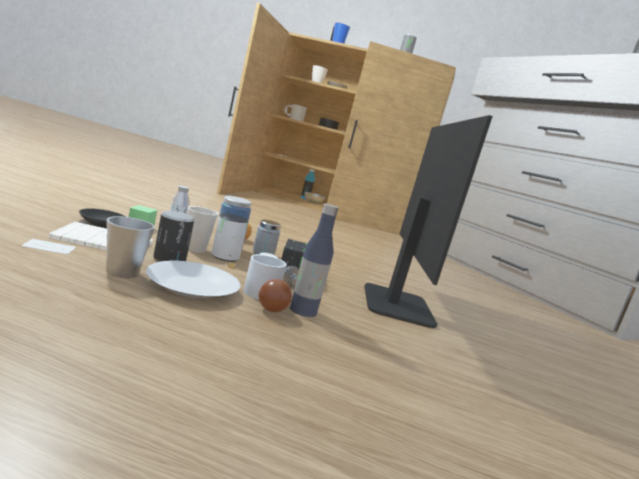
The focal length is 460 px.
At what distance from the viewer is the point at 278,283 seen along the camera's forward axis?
897 mm

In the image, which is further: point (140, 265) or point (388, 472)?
point (140, 265)

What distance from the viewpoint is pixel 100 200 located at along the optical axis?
143.0cm

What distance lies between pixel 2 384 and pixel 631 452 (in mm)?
903

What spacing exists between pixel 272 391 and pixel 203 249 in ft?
2.018

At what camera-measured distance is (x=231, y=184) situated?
220.4cm

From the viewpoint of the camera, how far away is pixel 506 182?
5.933 ft

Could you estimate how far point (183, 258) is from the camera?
3.416 ft

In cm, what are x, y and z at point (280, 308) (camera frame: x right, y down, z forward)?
(-7.6, 13.4, 89.4)

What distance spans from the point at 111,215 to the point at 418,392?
93.3 centimetres

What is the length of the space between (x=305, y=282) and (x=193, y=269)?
25.9cm

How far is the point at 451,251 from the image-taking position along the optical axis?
6.567 ft

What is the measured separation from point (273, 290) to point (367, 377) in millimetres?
249

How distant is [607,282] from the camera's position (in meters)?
1.456

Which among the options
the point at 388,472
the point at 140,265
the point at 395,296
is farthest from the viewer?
the point at 395,296

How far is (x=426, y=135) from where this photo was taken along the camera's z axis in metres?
2.215

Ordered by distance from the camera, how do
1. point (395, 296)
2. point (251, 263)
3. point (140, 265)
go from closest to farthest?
point (140, 265) → point (251, 263) → point (395, 296)

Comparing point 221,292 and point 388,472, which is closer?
point 388,472

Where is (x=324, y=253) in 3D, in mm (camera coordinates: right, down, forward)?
(9, 28, 913)

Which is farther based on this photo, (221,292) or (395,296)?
(395,296)

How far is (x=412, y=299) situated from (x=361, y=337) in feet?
1.158

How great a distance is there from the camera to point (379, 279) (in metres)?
1.374

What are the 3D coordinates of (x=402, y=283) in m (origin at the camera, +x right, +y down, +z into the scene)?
(0.204, 0.108, 1.133)
